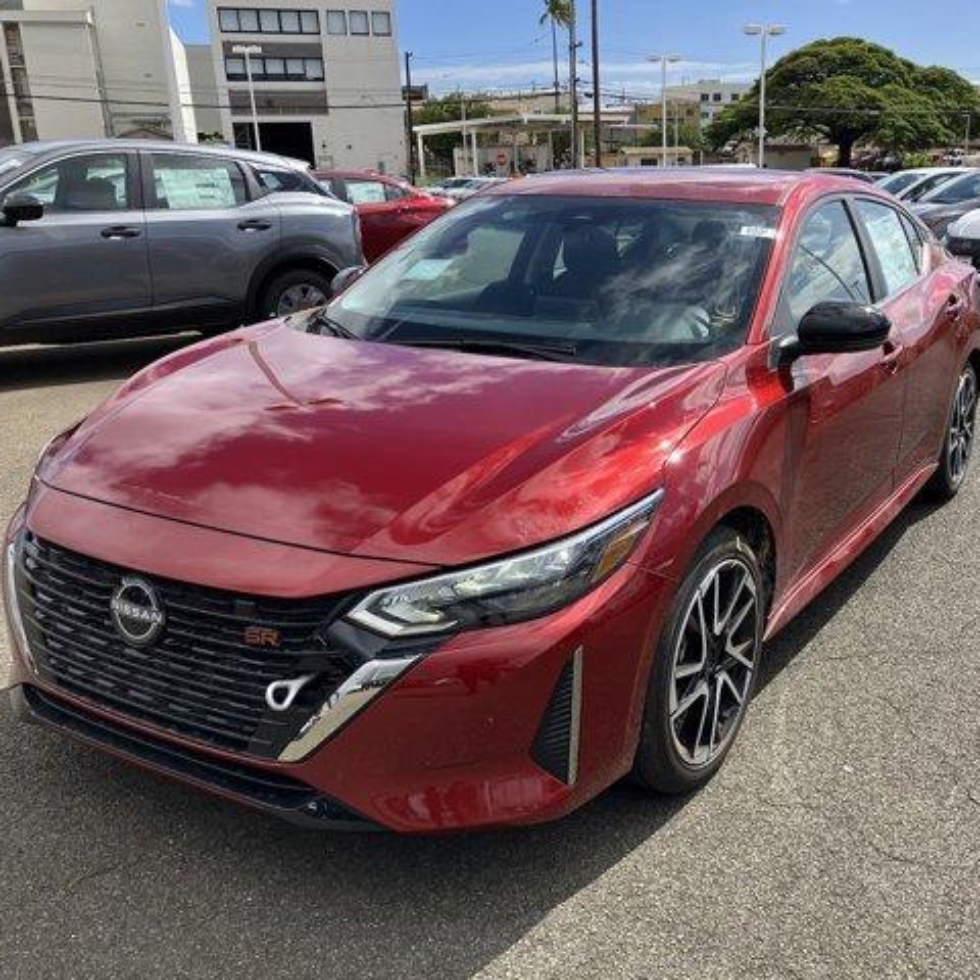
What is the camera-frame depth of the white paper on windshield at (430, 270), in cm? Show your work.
Opposite edges: (402, 277), (453, 261)
Actual size parallel to the image plane: about 19.9 cm
Size in pixels = sqrt((453 - 402)^2 + (277 - 261)^2) = 53 px
Focal length: about 1090 px
Distance from the camera = focal length * actual size / size in pixels = 1090 * 19.9 / 53 = 409.3 cm
